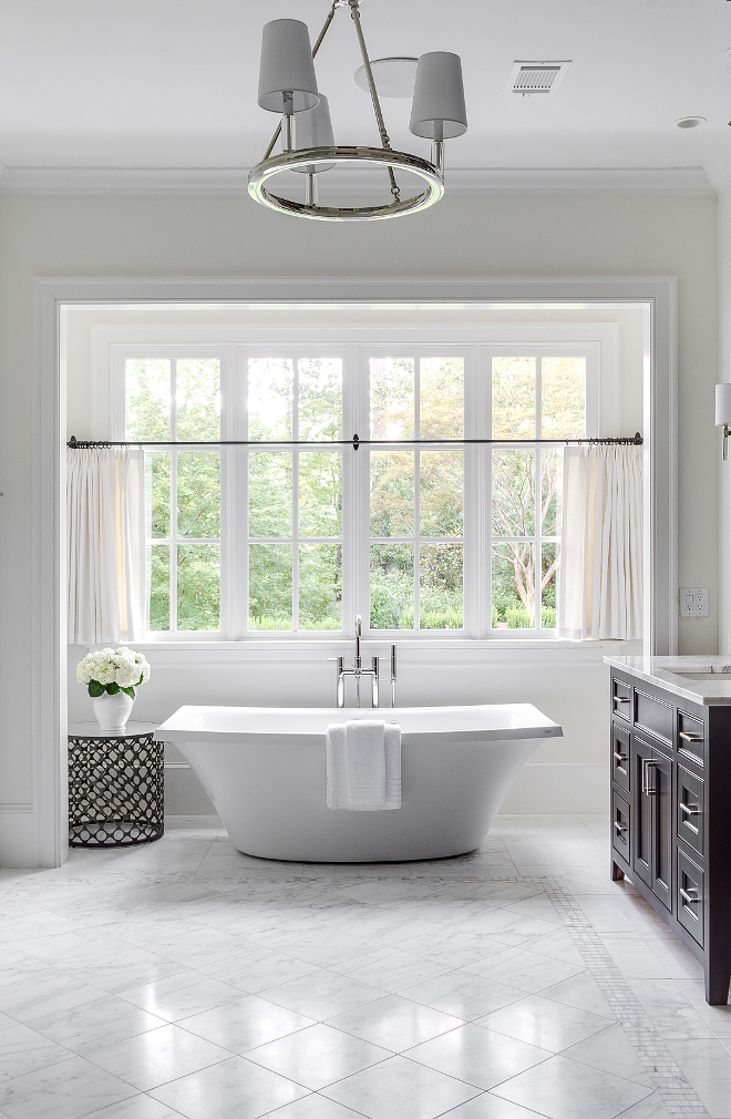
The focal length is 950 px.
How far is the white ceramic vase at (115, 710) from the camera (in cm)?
452.3
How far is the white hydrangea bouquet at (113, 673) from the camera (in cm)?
449.6
